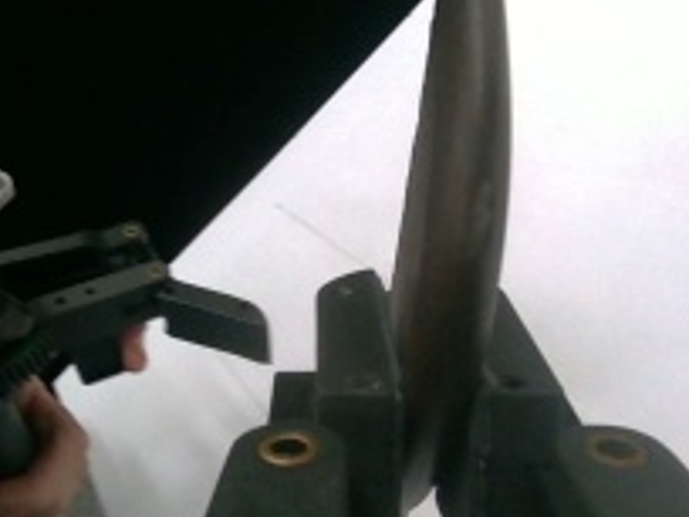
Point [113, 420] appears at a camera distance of 45.4 centimeters.
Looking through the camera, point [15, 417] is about 25.7 centimeters away.
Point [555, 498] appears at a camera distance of 6.9 centimeters.
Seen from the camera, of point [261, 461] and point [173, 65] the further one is point [173, 65].
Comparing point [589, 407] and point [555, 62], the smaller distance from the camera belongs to point [589, 407].
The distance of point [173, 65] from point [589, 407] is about 91.9 centimeters.
